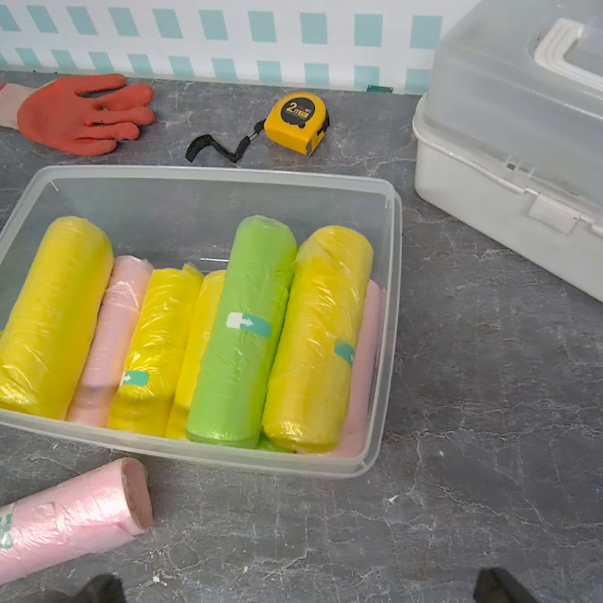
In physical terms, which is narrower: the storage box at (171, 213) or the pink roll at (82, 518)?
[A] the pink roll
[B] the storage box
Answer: A
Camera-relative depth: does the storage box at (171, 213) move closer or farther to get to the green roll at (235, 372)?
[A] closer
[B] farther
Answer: A
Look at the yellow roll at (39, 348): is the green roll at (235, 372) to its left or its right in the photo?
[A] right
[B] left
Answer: A
